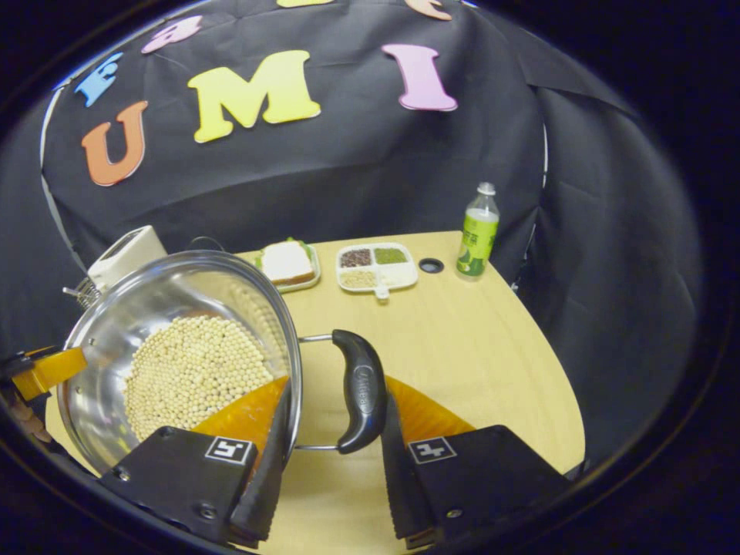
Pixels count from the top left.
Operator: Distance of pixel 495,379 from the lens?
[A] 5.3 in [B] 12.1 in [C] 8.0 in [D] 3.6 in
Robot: B
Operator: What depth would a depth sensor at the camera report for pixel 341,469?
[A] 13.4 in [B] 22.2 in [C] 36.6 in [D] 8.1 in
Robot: D
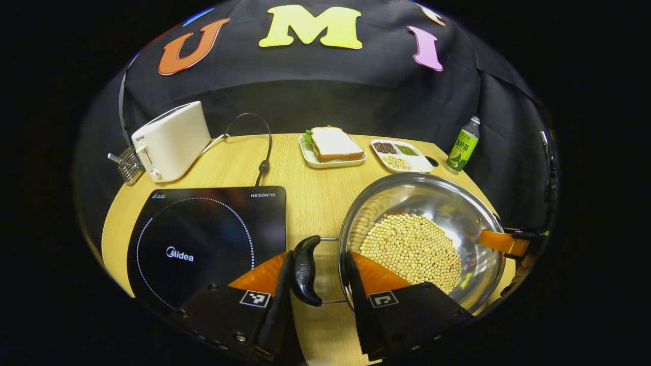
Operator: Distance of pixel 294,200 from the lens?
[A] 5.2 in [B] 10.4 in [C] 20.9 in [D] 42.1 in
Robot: B
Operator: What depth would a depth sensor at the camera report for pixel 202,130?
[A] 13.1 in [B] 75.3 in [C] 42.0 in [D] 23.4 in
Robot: A
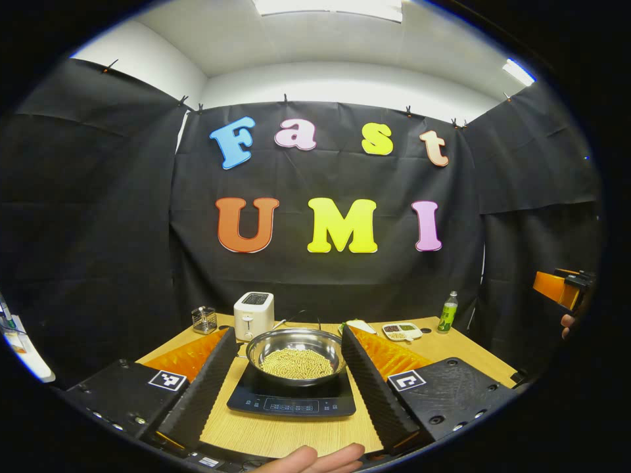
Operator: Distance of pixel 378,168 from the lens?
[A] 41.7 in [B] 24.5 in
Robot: A
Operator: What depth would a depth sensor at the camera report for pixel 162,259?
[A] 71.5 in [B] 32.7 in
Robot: B
